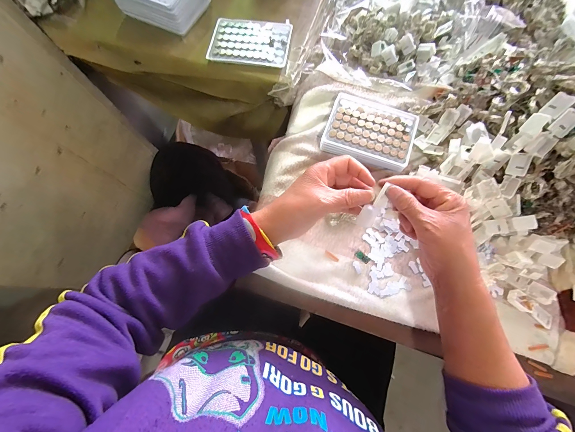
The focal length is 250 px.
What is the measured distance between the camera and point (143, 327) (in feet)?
0.848

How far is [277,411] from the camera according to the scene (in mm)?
223

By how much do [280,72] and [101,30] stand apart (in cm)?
33.0

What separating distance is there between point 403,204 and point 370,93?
0.864 ft

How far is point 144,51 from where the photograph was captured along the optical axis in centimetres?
43.5

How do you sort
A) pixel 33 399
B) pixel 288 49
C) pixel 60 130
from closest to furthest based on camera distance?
1. pixel 33 399
2. pixel 288 49
3. pixel 60 130

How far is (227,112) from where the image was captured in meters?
0.510

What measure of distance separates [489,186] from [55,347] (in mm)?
481

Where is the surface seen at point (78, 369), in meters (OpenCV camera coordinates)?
(-0.153, 0.112, 0.186)

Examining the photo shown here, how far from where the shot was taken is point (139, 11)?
1.396 ft

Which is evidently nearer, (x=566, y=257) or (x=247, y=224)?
(x=247, y=224)

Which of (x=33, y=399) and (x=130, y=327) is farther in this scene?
(x=130, y=327)

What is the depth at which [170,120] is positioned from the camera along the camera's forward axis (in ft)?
3.530

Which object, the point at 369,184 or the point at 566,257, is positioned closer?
the point at 369,184

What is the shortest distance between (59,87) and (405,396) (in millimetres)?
1292

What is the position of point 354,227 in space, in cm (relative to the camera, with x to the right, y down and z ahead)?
(9.6, 1.6, 36.0)

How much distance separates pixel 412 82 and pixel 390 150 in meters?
0.164

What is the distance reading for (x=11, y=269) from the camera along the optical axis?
52.0cm

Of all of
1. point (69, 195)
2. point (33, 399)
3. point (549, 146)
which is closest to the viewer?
point (33, 399)

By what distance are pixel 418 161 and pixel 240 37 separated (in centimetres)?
35.0

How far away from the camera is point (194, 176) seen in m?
0.831

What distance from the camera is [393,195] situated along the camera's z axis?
0.268m

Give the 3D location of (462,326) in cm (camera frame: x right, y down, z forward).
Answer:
(16.9, 10.7, 24.6)
